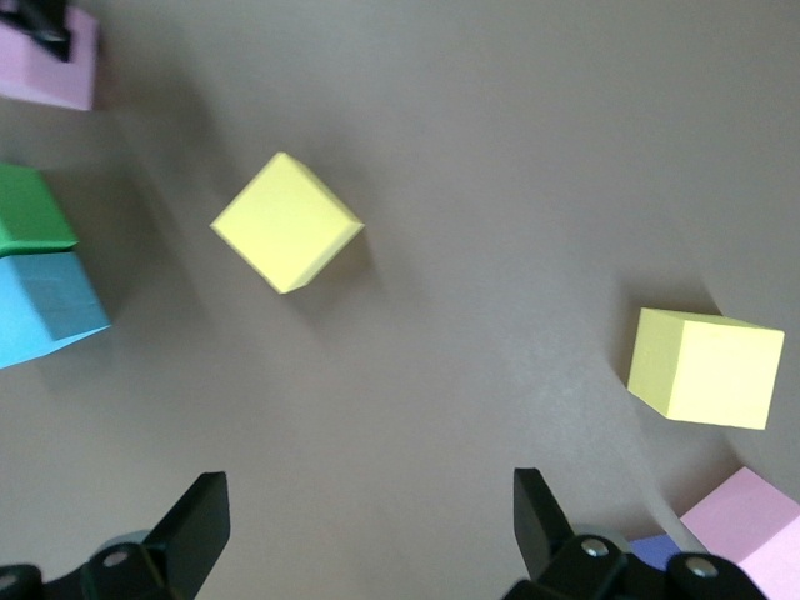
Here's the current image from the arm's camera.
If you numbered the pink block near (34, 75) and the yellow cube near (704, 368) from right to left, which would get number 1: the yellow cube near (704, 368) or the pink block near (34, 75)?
the yellow cube

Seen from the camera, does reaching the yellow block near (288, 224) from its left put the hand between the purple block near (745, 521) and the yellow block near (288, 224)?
no

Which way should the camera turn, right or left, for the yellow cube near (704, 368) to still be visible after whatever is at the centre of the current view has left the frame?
right

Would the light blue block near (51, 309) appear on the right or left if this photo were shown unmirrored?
left

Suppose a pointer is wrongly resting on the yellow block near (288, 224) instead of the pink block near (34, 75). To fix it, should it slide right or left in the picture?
left

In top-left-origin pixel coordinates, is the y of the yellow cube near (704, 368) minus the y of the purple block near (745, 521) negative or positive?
negative

